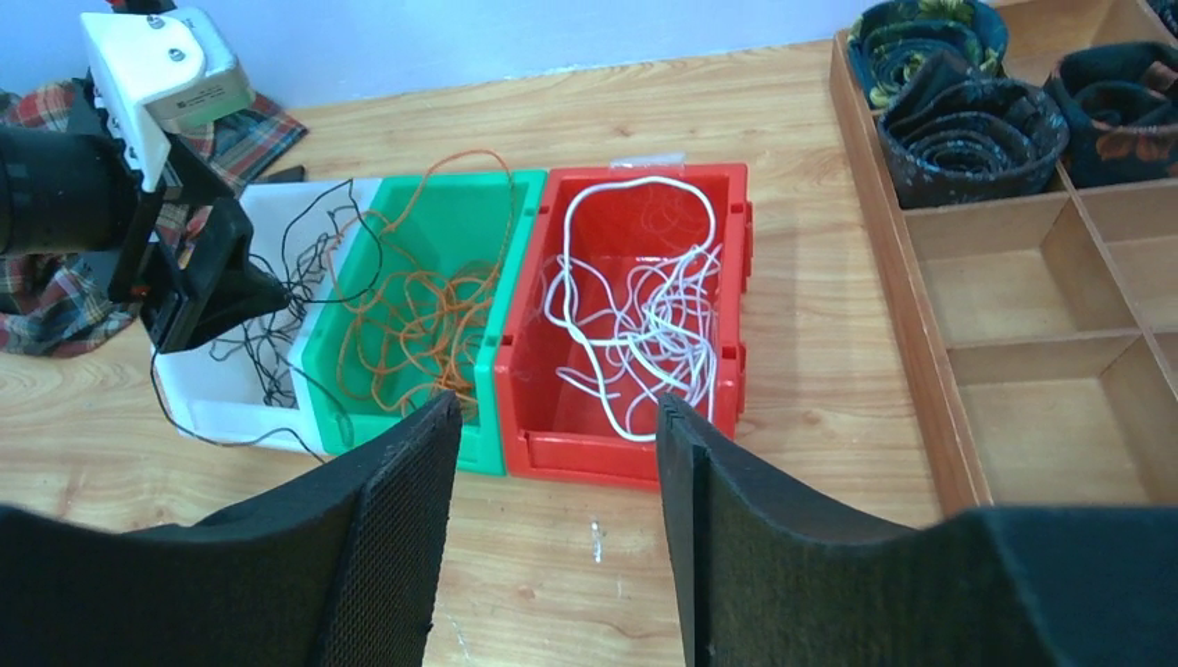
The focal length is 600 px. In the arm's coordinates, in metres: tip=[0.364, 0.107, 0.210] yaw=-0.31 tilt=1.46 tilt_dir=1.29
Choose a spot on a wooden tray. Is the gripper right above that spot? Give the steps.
Wooden tray: pixel (905, 307)
Where the gripper would land: (664, 574)
Gap right in the image ≈ 0.144 m
Gap up in the image ≈ 0.124 m
Image right, in the arm's axes = (cos(yaw), sin(yaw)) = (cos(-0.31), sin(-0.31)) = (0.952, -0.305)
Image up, in the arm's axes = (-sin(yaw), cos(yaw)) = (0.305, 0.952)
Move = gap right × image right + gap up × image up = 0.144 × (0.952, -0.305) + 0.124 × (0.305, 0.952) = (0.175, 0.074) m
Goal = tip + move = (0.364, 0.107) + (0.175, 0.074) = (0.539, 0.181) m
Length of the move = √(0.175² + 0.074²) = 0.190 m
Lined up (within 0.02 m)? 0.190 ≥ 0.02, so no
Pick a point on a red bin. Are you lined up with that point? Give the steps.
Red bin: pixel (584, 450)
Where the gripper would land: (664, 574)
Gap right in the image ≈ -0.032 m
Gap up in the image ≈ 0.054 m
Image right, in the arm's axes = (cos(yaw), sin(yaw)) = (cos(-0.31), sin(-0.31)) = (0.952, -0.305)
Image up, in the arm's axes = (-sin(yaw), cos(yaw)) = (0.305, 0.952)
Move = gap right × image right + gap up × image up = -0.032 × (0.952, -0.305) + 0.054 × (0.305, 0.952) = (-0.014, 0.061) m
Goal = tip + move = (0.364, 0.107) + (-0.014, 0.061) = (0.350, 0.168) m
Length of the move = √((-0.014)² + 0.061²) = 0.063 m
Lined up (within 0.02 m)? 0.063 ≥ 0.02, so no
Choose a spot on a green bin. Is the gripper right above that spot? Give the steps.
Green bin: pixel (460, 209)
Where the gripper would land: (664, 574)
Gap right in the image ≈ -0.113 m
Gap up in the image ≈ 0.224 m
Image right, in the arm's axes = (cos(yaw), sin(yaw)) = (cos(-0.31), sin(-0.31)) = (0.952, -0.305)
Image up, in the arm's axes = (-sin(yaw), cos(yaw)) = (0.305, 0.952)
Move = gap right × image right + gap up × image up = -0.113 × (0.952, -0.305) + 0.224 × (0.305, 0.952) = (-0.039, 0.248) m
Goal = tip + move = (0.364, 0.107) + (-0.039, 0.248) = (0.325, 0.355) m
Length of the move = √((-0.039)² + 0.248²) = 0.251 m
Lined up (within 0.02 m)? 0.251 ≥ 0.02, so no
